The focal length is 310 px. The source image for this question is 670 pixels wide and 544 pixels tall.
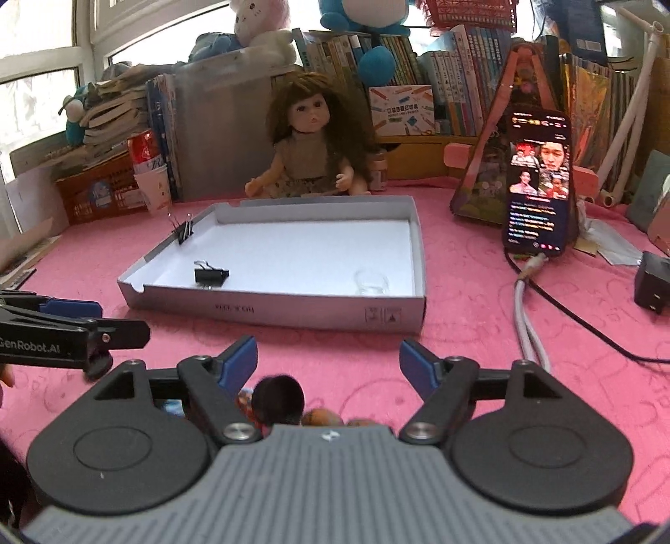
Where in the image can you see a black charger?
[653, 287]

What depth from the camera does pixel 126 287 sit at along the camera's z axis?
0.892 feet

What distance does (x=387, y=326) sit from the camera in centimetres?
23.1

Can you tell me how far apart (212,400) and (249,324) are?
0.20 meters

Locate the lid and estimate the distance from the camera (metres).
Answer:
(272, 312), 0.244 metres

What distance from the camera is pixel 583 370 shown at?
0.17 m

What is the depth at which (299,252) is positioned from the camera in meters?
0.36

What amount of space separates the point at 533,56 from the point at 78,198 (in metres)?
1.03

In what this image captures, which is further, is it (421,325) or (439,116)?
(439,116)

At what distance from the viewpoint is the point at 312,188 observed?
0.53 m

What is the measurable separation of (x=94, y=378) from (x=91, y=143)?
650 mm

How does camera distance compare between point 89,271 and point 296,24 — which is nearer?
point 89,271

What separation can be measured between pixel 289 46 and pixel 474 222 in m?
0.51

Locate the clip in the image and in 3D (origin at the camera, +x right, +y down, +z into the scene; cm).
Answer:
[210, 276], at (-12.5, 1.0, 30.9)

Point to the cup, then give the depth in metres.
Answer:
(371, 283), 0.295 metres

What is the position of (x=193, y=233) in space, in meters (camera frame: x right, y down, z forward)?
(-0.195, -0.047, 0.413)

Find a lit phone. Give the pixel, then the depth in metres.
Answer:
(538, 184), 0.285 metres

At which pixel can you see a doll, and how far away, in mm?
[310,155], 497 mm

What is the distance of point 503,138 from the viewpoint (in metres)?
0.32

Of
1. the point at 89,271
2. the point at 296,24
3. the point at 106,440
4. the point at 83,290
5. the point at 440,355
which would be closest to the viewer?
the point at 106,440

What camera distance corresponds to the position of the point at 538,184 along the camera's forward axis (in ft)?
0.93

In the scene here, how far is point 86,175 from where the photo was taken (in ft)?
1.97

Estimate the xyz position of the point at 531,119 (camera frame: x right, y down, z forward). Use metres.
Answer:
(0.227, -0.167, 0.272)
